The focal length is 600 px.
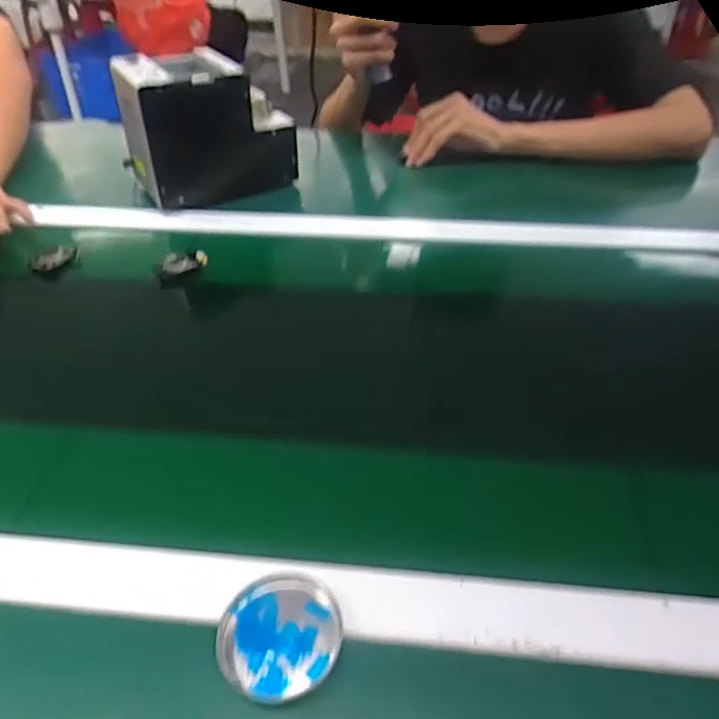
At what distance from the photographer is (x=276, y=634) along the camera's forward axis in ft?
1.092

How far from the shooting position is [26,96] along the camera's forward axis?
83.9cm

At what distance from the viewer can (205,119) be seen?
68.7 cm

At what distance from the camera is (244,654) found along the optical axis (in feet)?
1.068

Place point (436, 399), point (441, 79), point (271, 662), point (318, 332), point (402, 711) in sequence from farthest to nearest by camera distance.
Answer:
point (441, 79)
point (318, 332)
point (436, 399)
point (402, 711)
point (271, 662)

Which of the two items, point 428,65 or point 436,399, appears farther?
point 428,65

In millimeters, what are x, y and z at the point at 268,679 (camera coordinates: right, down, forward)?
(-48, 169, 318)

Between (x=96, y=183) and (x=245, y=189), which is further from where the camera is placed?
(x=96, y=183)

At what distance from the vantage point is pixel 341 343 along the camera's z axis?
72.3cm

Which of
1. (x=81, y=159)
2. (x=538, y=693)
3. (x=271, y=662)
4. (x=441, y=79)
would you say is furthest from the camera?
(x=81, y=159)

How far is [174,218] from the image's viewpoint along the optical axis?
715 mm

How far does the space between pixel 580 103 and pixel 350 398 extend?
0.638 meters

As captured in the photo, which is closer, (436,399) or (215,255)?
(436,399)

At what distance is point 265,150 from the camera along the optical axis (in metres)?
0.742

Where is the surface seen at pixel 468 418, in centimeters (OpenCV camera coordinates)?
(10.8, 5.9, 59.9)

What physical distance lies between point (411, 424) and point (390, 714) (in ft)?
0.937

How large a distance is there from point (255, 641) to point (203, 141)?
0.564 meters

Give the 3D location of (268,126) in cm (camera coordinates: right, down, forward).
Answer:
(-11.2, -28.7, 74.3)

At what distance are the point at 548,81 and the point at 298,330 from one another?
23.74 inches

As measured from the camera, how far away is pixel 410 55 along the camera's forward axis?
42.46 inches

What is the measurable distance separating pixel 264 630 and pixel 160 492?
0.824 m

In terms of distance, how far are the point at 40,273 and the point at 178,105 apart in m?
0.235

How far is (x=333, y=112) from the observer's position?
964mm
